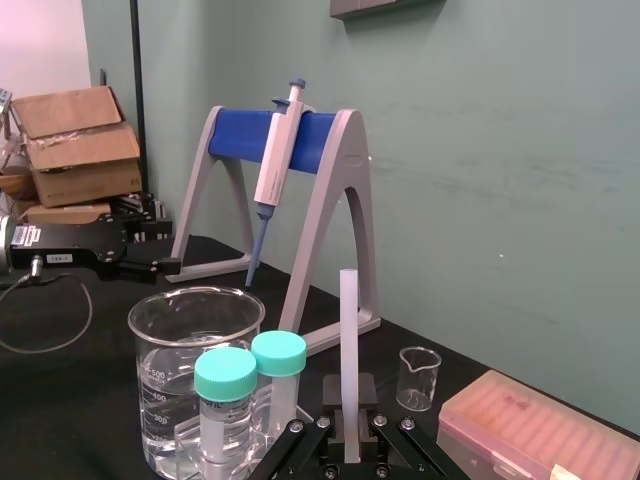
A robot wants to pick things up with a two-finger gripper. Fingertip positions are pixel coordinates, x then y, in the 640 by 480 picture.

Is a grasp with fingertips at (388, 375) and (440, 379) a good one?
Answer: Yes

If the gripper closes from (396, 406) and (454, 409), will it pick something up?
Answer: No

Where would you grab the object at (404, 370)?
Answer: [[385, 376], [447, 390]]

